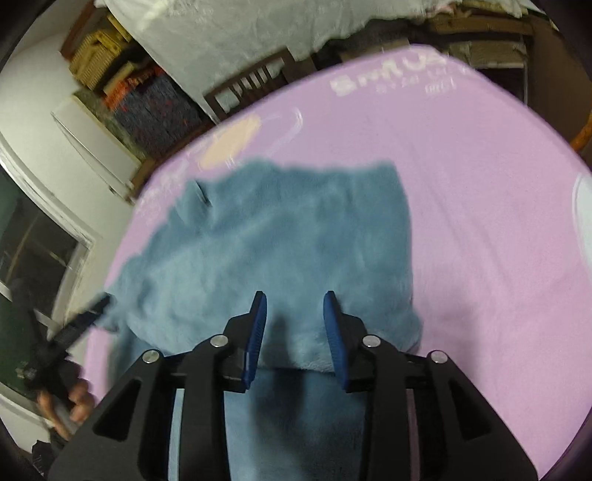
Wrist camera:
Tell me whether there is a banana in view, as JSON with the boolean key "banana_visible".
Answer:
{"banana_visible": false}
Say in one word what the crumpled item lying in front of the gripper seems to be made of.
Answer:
Fabric
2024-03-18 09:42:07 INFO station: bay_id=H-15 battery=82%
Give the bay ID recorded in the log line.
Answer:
The bay ID is H-15.
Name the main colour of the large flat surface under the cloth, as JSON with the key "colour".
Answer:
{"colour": "pink"}
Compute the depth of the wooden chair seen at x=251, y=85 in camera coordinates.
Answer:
About 69.5 cm.
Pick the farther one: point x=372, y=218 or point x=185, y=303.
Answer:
Point x=185, y=303.
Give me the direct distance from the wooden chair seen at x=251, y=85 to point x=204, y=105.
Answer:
About 33.7 cm.
